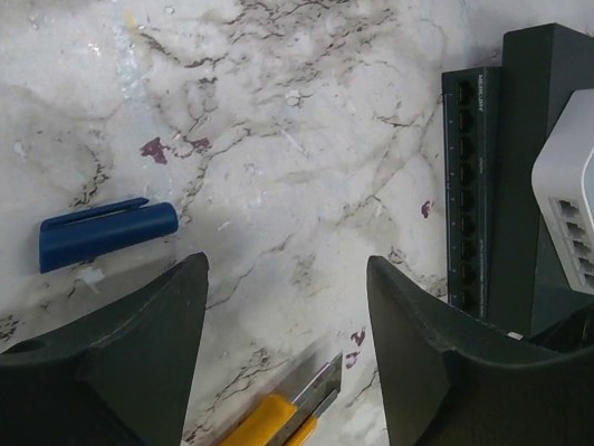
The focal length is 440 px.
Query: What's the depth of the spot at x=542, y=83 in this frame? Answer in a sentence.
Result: The depth of the spot at x=542, y=83 is 21 centimetres.
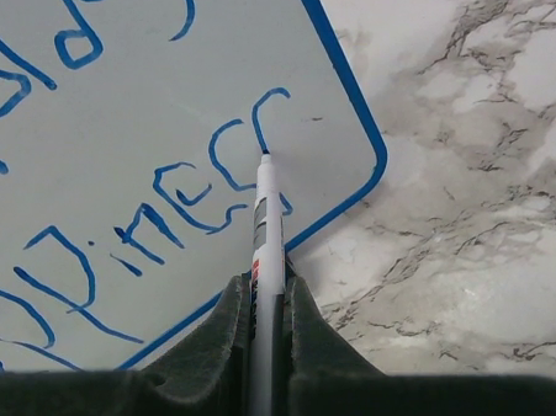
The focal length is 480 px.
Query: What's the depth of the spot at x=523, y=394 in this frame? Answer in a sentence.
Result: The depth of the spot at x=523, y=394 is 3 centimetres.
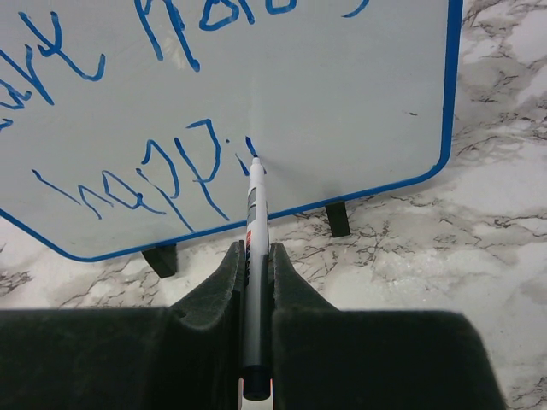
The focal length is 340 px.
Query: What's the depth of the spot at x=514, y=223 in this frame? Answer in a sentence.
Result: The depth of the spot at x=514, y=223 is 22 centimetres.
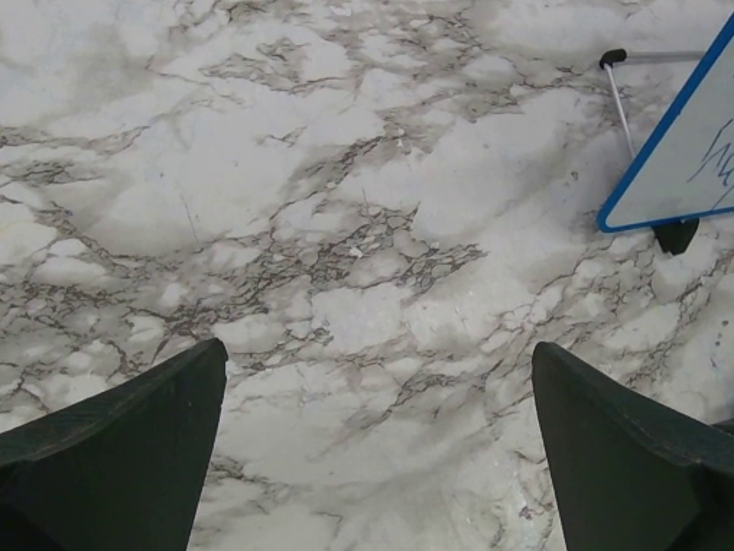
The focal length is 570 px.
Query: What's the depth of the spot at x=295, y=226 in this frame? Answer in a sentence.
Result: The depth of the spot at x=295, y=226 is 36 centimetres.
